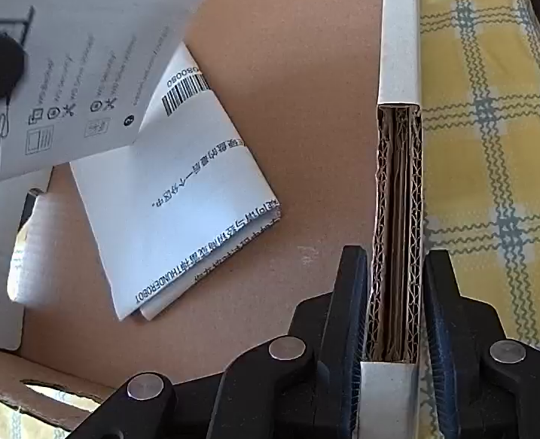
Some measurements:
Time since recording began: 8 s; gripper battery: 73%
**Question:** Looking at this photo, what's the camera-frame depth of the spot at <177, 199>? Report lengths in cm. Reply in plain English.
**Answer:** The z-distance from the camera to the spot at <177, 199> is 16.7 centimeters.

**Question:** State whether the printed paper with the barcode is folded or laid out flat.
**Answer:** folded

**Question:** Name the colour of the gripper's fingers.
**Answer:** black

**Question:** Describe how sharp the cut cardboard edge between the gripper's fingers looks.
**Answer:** The cut cardboard edge looks fairly sharp, with its corrugated layers clearly visible.

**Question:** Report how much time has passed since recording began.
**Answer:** 8 seconds have passed since recording began.

